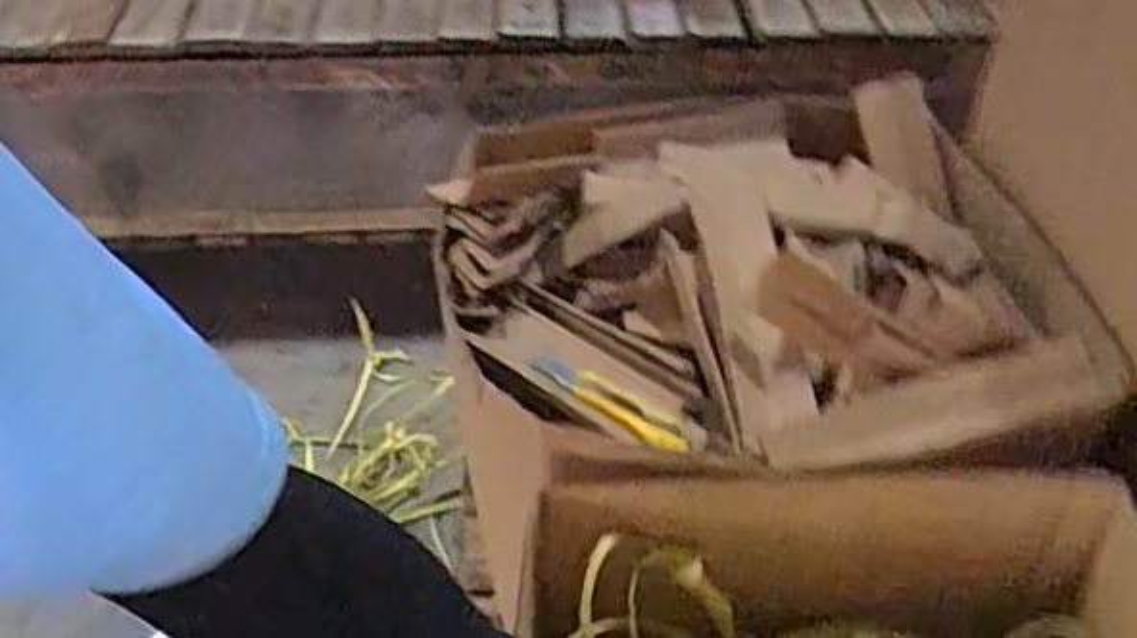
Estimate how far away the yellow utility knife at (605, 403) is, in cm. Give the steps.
Edge pixels: (530, 362), (689, 449)
Real size across the line of sight ≈ 17.9 cm
Apparent size = √((689 - 530)² + (449 - 362)²) = 181 px
Focal length ≈ 1070 px
Depth = focal length · real size / apparent size = 1070 · 17.9 / 181 = 105.8 cm
